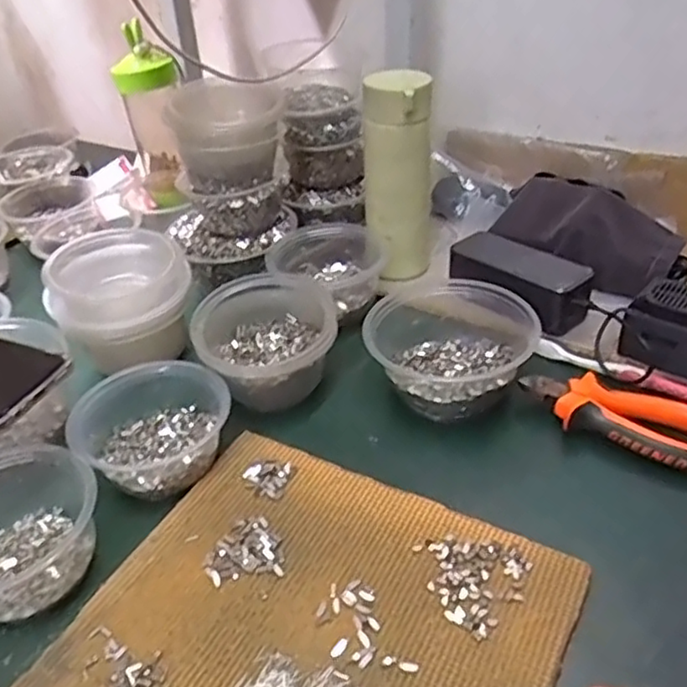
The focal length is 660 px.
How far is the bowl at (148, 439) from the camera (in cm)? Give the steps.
Edges: (66, 422), (227, 421)
Real size ~ 12.3 cm
Size in the image = sqrt((227 - 66)**2 + (422 - 421)**2) = 161 px
Depth = focal length * real size / size in the image = 660 * 12.3 / 161 = 50.4 cm
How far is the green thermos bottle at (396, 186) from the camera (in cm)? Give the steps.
Edges: (396, 68), (396, 280)
Real size ~ 20.7 cm
Size in the image = 280 - 68 = 212 px
Depth = focal length * real size / size in the image = 660 * 20.7 / 212 = 64.4 cm
